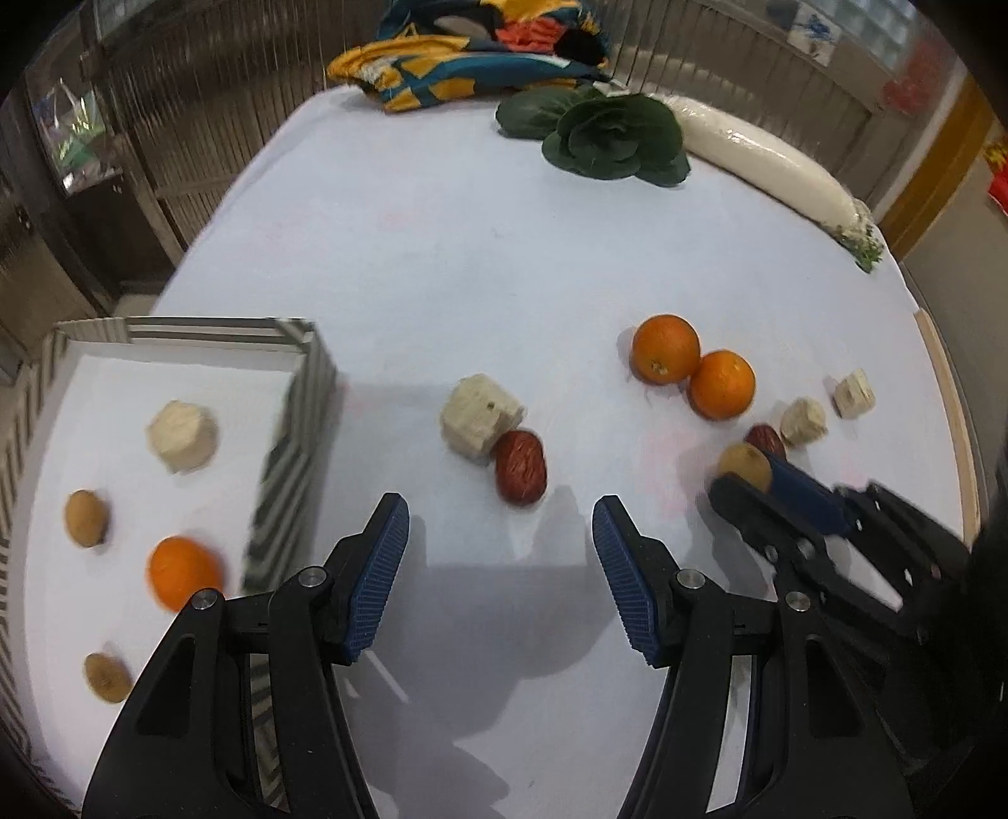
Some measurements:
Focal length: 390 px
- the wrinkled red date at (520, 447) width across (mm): 18
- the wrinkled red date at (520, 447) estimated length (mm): 27
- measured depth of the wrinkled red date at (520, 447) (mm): 140
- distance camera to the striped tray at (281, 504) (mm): 113
